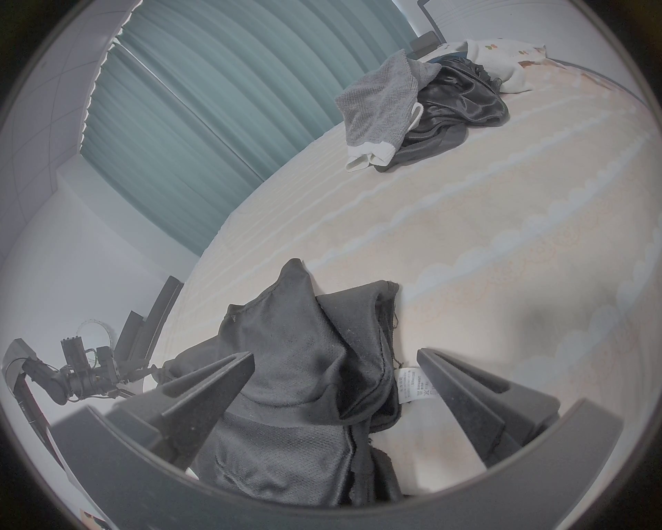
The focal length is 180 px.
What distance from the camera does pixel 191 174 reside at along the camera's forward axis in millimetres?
1398

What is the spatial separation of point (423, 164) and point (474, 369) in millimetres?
220

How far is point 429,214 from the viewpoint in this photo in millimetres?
144

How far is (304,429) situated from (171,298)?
8.269ft

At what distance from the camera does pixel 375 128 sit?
238 millimetres

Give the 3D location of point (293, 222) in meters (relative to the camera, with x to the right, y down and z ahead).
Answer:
(-0.068, -0.078, 0.324)

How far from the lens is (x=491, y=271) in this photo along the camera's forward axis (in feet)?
0.29

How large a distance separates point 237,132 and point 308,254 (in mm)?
1631

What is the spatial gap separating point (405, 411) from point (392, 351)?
0.118 ft

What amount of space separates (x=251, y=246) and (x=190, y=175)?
1.80 m

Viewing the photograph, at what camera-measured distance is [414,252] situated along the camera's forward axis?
134 mm

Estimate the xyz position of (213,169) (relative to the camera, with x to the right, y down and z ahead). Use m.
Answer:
(-1.119, -0.905, 1.395)

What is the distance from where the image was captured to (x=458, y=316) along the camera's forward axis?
0.09m

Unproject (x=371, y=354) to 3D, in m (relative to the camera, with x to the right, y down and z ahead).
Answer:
(0.024, 0.052, 0.096)

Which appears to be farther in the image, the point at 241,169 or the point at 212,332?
the point at 241,169

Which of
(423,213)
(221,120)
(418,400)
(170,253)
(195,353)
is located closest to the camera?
(418,400)

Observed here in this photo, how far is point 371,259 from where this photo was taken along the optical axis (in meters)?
0.16

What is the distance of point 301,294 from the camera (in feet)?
0.56

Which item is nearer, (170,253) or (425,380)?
(425,380)

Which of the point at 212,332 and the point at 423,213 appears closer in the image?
the point at 423,213

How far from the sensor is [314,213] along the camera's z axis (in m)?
0.29

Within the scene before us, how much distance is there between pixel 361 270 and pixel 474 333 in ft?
0.33

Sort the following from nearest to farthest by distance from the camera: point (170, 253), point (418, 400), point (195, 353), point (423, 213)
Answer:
point (418, 400) → point (423, 213) → point (195, 353) → point (170, 253)
